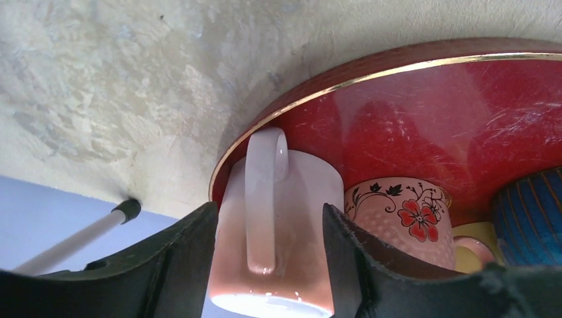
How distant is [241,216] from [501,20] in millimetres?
149

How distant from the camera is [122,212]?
0.255m

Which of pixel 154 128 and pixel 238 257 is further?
pixel 154 128

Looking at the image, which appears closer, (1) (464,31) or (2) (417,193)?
(1) (464,31)

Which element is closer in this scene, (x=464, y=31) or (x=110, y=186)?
(x=464, y=31)

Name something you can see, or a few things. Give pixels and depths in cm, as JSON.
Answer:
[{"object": "pink mug", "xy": [305, 199], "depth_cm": 16.4}, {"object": "flowered cup", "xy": [397, 205], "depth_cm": 18.7}, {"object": "red plate", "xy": [424, 99], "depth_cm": 14.6}]

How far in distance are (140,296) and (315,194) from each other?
117mm

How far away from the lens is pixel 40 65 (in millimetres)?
157

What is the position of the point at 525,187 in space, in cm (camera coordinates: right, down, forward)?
(15.5, 1.7, 18.2)

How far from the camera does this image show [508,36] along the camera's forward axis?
0.392ft

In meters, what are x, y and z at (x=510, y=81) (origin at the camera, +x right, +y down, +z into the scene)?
(0.106, -0.037, 0.132)

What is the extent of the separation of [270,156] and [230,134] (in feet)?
0.191

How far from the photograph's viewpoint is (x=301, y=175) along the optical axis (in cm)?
17.3

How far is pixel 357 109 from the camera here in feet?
0.510

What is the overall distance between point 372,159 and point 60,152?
241mm

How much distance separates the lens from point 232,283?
144 millimetres

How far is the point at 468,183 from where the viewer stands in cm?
19.8

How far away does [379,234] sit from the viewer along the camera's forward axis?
183mm
